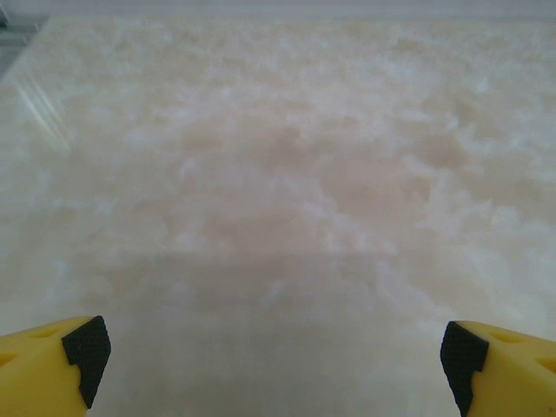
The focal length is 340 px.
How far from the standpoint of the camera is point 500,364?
7.1 cm

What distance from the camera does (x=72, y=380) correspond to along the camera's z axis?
0.259 ft

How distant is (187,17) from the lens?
1.170 ft

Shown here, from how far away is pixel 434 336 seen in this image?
0.549 ft

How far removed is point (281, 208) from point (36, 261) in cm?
14.2

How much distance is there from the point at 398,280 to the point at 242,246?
88 mm

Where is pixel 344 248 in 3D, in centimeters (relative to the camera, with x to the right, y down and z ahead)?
(4.1, 2.1, 19.6)

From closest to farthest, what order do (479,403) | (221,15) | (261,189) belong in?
(479,403)
(261,189)
(221,15)

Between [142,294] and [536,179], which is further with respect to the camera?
[536,179]

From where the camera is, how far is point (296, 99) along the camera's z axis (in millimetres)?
277

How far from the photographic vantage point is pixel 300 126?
257 mm

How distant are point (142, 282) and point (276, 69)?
0.709 feet

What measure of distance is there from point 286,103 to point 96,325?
22.5cm

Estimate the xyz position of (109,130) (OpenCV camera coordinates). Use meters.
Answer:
(-0.121, -0.060, 0.252)

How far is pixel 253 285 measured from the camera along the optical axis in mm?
182

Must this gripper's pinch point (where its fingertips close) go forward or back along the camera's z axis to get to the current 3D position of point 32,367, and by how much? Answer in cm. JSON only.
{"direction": "back", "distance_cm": 2.7}

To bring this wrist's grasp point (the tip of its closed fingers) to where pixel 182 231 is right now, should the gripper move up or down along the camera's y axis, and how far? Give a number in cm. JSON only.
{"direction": "up", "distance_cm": 2.2}

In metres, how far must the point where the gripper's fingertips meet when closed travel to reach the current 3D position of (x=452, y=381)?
0.048

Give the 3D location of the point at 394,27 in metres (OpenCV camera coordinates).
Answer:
(0.127, -0.190, 0.350)

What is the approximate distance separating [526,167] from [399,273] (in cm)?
13.4

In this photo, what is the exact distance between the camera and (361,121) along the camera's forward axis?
0.262m

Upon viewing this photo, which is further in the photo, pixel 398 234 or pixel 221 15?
pixel 221 15

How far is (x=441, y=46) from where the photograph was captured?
12.94 inches

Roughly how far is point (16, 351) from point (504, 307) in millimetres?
205

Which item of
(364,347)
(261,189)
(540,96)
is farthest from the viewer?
(540,96)

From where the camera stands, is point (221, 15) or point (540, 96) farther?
point (221, 15)

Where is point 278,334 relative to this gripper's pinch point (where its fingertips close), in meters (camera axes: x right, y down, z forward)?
(0.002, 0.026, 0.074)
